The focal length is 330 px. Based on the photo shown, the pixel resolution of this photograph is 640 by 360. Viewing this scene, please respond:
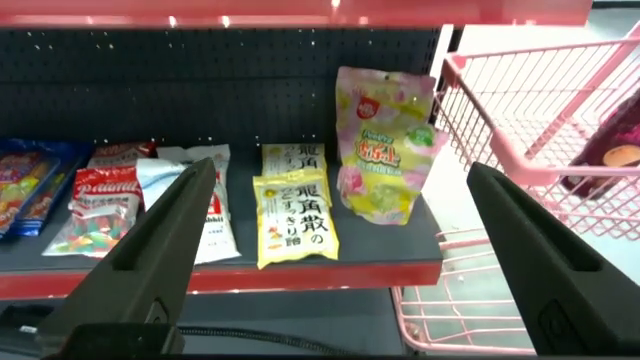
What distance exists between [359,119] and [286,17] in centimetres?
30.7

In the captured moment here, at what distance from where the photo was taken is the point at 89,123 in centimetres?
63.8

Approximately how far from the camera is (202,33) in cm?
52.6

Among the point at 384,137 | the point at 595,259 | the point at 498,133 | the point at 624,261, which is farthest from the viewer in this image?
the point at 624,261

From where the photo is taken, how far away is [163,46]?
0.540 metres

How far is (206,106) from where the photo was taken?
0.621 metres

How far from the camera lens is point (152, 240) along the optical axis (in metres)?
0.088

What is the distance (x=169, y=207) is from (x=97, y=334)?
0.043 metres

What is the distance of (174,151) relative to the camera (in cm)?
63.9

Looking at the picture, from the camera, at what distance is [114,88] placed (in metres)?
0.589

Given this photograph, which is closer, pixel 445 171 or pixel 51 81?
pixel 51 81

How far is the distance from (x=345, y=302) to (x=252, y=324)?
0.790 feet

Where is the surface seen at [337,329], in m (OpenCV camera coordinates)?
(0.047, 0.354, 0.813)

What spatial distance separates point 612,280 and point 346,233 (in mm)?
484

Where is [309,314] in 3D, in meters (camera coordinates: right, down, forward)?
(-0.023, 0.324, 0.833)

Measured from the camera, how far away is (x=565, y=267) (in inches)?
3.16

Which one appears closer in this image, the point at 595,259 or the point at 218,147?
the point at 595,259

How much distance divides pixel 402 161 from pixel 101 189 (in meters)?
0.509

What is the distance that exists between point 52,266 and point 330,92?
53.6 centimetres

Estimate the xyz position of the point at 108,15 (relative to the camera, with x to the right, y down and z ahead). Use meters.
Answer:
(-0.141, -0.115, 0.219)

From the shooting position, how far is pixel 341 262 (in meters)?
0.516

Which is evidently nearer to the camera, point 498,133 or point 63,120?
point 498,133

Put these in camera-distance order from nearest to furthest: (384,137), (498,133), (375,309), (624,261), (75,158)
1. (498,133)
2. (384,137)
3. (75,158)
4. (375,309)
5. (624,261)
